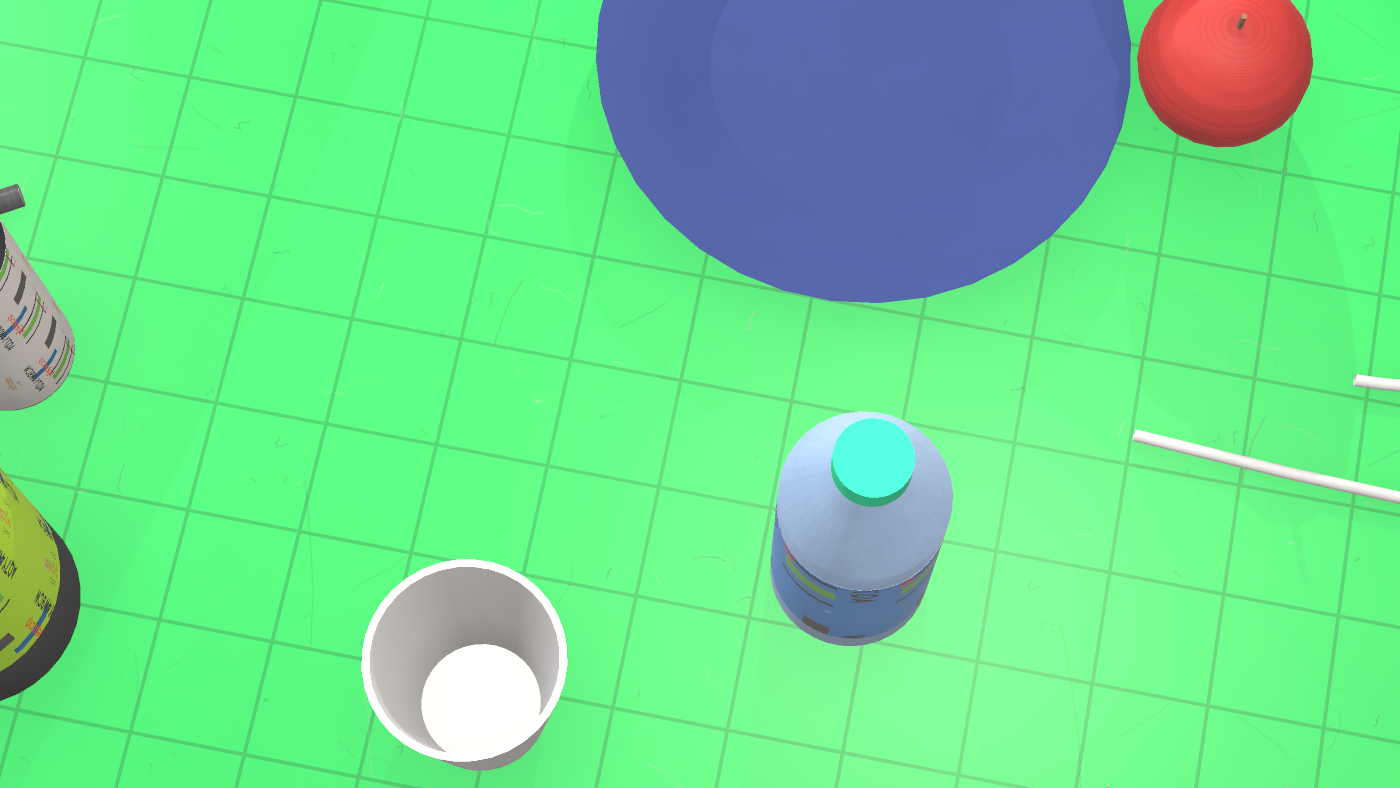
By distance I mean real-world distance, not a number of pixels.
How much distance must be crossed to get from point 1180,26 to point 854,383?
20.5cm

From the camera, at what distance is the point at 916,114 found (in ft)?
4.01

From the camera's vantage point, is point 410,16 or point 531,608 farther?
point 410,16

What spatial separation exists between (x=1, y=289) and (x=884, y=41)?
0.40 m

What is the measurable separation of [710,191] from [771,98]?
0.06m

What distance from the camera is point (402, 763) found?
114.0cm

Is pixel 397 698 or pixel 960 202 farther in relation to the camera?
pixel 960 202

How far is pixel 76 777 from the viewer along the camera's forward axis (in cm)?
113.8

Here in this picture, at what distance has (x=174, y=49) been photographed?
48.66 inches

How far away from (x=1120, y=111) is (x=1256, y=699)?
260mm

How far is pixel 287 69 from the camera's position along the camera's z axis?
1.23m

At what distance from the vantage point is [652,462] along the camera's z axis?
117.9cm

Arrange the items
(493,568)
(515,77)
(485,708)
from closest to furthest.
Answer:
(493,568) < (485,708) < (515,77)

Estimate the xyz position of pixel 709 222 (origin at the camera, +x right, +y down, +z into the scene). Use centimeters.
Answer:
(0.4, -7.4, 119.2)

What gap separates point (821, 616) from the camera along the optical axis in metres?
1.12

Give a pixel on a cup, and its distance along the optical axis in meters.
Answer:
(465, 663), 1.149 meters

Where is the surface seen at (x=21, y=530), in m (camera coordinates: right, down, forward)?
(-0.259, 0.052, 1.059)

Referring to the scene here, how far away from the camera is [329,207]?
47.77 inches
